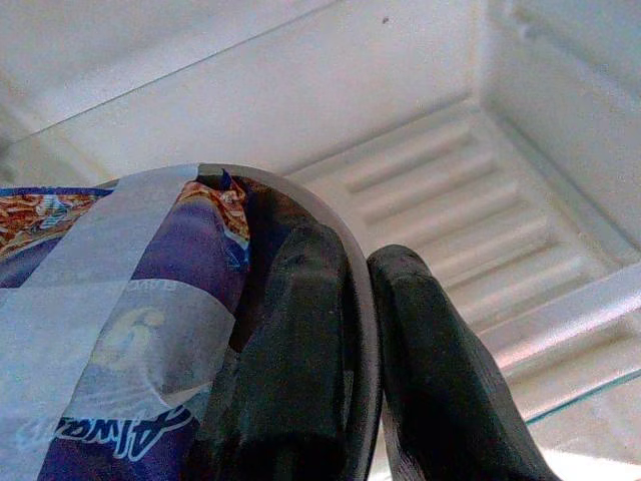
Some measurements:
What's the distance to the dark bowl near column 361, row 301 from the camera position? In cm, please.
7.9 centimeters
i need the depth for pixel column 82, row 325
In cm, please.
8.6 centimeters
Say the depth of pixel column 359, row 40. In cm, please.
26.0 centimeters
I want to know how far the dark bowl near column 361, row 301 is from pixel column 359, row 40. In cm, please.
22.9 centimeters
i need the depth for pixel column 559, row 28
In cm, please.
26.4 centimeters
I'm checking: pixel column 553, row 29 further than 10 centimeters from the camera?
yes
